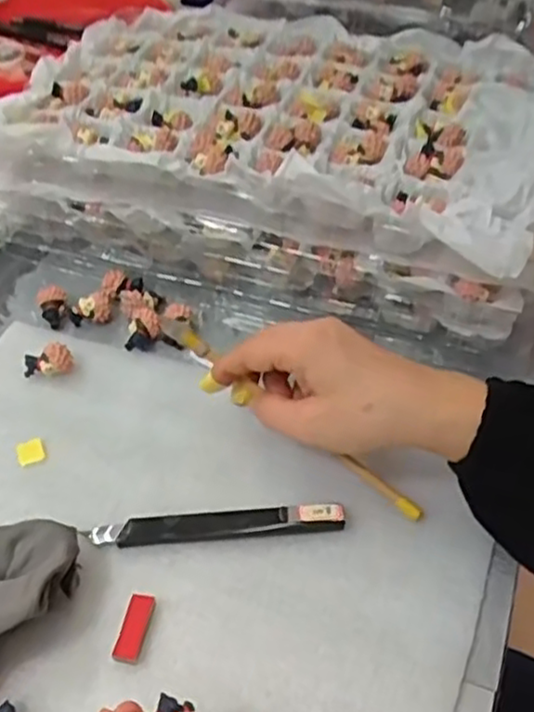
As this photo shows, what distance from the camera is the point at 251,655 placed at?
33.3cm

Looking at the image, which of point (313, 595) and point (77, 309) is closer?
point (313, 595)

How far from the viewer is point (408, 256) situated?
46.7 cm

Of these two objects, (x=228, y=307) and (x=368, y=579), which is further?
(x=228, y=307)

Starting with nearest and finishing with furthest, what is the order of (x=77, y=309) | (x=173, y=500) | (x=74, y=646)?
1. (x=74, y=646)
2. (x=173, y=500)
3. (x=77, y=309)

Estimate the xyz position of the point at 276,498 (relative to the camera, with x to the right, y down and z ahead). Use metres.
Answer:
(0.005, 0.080, 0.392)

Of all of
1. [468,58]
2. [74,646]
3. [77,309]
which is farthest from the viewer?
[468,58]

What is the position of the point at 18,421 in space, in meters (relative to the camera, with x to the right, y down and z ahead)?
(-0.154, 0.041, 0.437)

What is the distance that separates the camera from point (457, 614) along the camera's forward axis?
35.2cm

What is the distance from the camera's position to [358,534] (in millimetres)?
379

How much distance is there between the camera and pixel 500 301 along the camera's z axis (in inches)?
17.46

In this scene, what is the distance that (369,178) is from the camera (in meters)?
0.485

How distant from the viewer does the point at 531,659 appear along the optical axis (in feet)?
1.747

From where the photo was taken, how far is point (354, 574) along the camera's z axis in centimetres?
36.5

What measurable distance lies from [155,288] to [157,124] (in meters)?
0.116

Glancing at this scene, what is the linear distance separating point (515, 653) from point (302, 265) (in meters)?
0.341

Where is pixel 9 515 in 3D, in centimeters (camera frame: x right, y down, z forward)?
(-14.4, 9.0, 38.9)

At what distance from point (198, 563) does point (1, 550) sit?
99 mm

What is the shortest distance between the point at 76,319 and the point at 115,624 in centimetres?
23.6

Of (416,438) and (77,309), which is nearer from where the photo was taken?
(416,438)

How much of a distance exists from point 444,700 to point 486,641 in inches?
1.54

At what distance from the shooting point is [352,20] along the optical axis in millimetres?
763

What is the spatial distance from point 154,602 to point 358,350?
164mm
